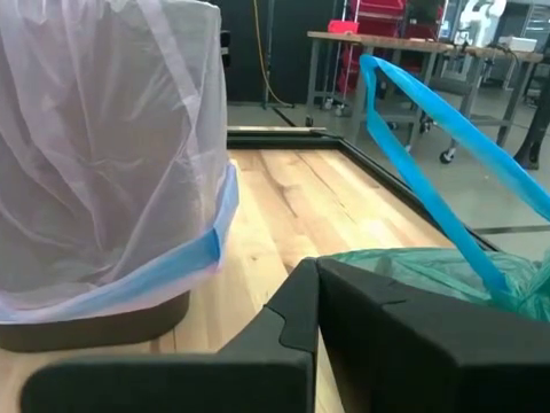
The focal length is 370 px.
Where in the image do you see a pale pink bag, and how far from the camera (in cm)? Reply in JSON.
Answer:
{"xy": [60, 149], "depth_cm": 19.6}

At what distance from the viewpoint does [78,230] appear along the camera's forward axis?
0.22 meters

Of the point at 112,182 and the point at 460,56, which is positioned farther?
the point at 460,56

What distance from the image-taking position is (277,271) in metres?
0.38

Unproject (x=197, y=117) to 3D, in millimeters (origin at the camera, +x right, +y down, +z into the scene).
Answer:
(-42, -49, 204)

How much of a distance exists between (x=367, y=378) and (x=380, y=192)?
0.57 meters

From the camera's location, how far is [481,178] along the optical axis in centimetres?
317.5

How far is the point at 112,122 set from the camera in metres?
0.20

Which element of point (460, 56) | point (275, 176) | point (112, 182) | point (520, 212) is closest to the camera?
point (112, 182)

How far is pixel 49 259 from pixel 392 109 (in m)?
3.52

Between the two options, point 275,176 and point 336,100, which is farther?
point 336,100

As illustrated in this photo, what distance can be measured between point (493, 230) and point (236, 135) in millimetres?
2118

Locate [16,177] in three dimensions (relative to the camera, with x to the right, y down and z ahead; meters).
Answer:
(-0.138, -0.016, 0.197)

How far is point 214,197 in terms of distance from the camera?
0.24m

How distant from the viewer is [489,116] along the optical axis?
3.54 meters

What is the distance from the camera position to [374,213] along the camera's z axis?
0.53 m

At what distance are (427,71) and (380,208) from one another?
10.412 ft

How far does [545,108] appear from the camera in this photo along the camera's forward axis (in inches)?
132.38
